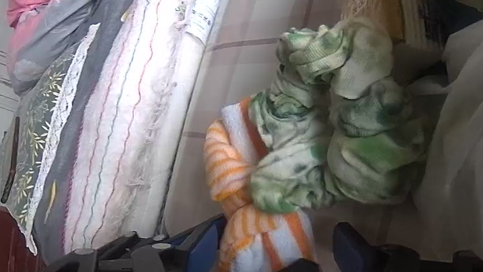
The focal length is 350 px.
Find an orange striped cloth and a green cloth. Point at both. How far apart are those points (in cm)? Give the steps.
Orange striped cloth: at (259, 242), depth ≈ 14.5 cm
Green cloth: at (340, 129), depth ≈ 12.7 cm
Offset in the image plane ≈ 5.5 cm
Depth offset = 14.5 - 12.7 = 1.8 cm
Distance = √(offset in the image plane² + depth offset²) = √(5.5² + 1.8²) = 5.8 cm
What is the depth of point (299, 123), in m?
0.145
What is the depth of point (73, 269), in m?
0.077
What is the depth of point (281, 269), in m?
0.140
